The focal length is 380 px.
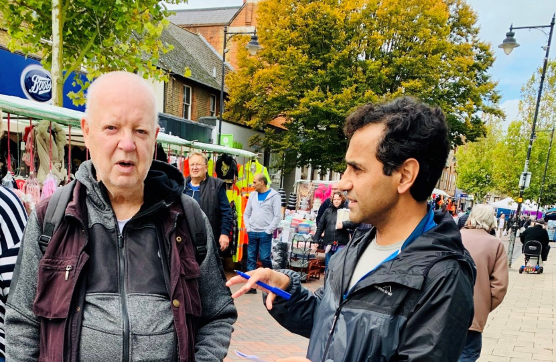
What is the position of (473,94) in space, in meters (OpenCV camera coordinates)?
(9.50, -4.17, 18.62)

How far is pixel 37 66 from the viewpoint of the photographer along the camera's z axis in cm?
1062

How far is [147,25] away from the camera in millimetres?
6230

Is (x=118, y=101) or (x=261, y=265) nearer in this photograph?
(x=118, y=101)

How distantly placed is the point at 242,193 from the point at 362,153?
7.03 metres

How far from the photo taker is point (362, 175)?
1.42 meters

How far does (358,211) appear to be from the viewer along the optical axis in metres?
1.45

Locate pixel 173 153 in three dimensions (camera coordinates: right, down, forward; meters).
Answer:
(-2.71, -0.71, 10.01)

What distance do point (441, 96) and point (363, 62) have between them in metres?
4.17

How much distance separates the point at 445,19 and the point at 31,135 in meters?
18.0

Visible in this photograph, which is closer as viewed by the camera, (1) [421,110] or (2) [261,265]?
(1) [421,110]

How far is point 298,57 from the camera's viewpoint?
58.1 ft

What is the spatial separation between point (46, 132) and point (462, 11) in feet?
68.1

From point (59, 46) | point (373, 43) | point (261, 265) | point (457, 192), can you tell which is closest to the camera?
point (59, 46)

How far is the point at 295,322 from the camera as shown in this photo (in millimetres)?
1696

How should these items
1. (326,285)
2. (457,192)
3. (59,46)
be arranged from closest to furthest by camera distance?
1. (326,285)
2. (59,46)
3. (457,192)

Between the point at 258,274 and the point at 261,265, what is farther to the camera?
the point at 261,265

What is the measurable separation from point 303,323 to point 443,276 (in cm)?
73

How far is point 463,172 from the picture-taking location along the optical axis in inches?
1515

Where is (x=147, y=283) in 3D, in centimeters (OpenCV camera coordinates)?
(-49, 39, 146)

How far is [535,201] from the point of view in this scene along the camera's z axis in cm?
3378

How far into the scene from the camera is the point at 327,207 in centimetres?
748

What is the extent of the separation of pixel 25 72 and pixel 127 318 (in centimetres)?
1138
